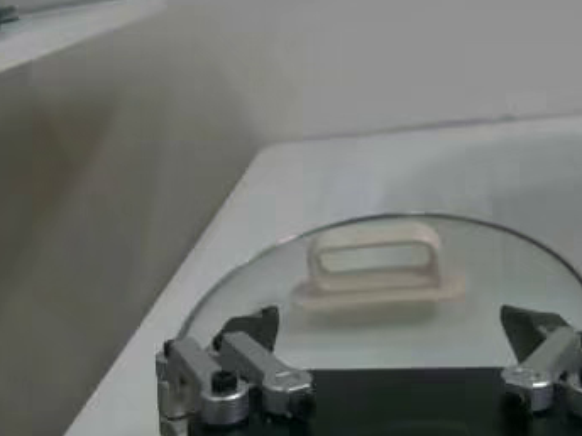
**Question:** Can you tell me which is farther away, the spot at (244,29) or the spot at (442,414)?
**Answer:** The spot at (244,29)

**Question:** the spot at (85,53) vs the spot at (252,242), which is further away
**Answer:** The spot at (85,53)

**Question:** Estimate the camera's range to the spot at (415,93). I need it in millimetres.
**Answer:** 682 mm

